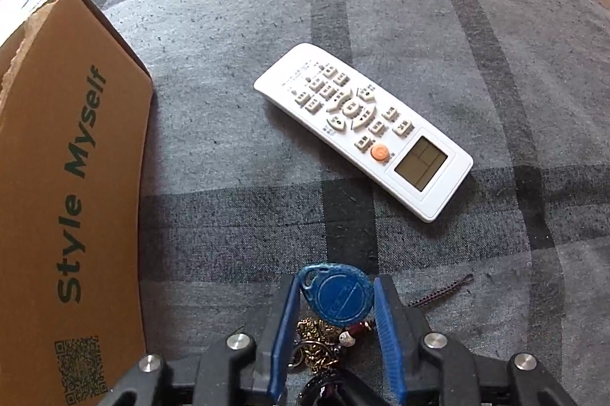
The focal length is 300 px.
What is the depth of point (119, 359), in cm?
11.8
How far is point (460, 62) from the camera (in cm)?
18.2
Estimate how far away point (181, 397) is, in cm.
6.4
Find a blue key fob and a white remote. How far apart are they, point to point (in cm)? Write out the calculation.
Blue key fob: pixel (338, 292), depth ~ 12.0 cm
White remote: pixel (338, 103), depth ~ 16.2 cm
Offset across the image ~ 9.2 cm
Depth offset = 16.2 - 12.0 = 4.2 cm
Total distance = sqrt(offset across the image**2 + depth offset**2) = sqrt(9.2**2 + 4.2**2) = 10.1 cm
